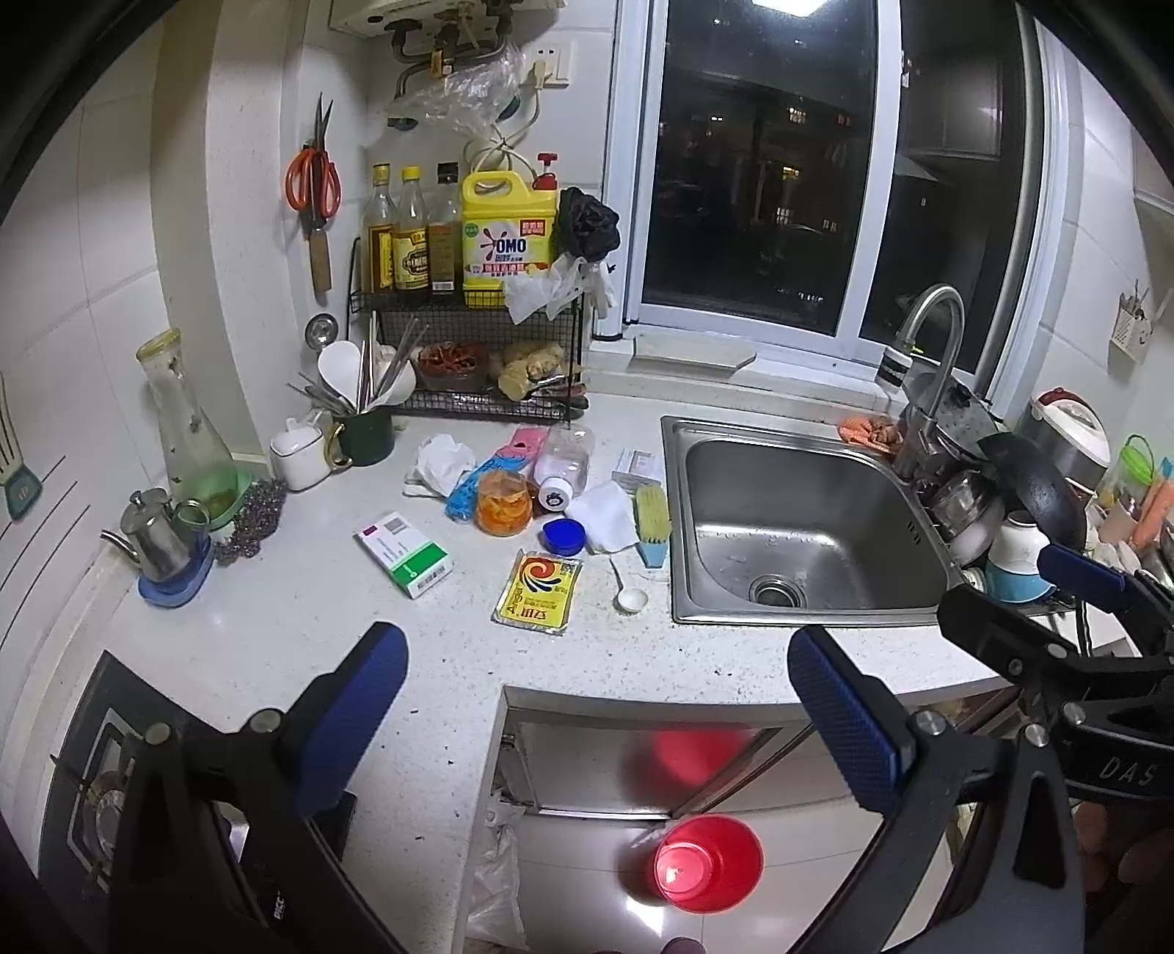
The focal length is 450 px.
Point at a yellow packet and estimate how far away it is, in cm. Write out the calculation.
Location: (540, 591)
Edge pixels: (506, 585), (571, 600)
Size in pixels = sqrt((571 - 506)^2 + (600 - 585)^2) = 67 px
Actual size ≈ 6.8 cm
Distance = focal length * actual size / size in pixels = 450 * 6.8 / 67 = 45.7 cm
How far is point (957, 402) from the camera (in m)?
0.656
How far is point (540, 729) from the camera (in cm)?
44.3
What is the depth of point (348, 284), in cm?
59.5
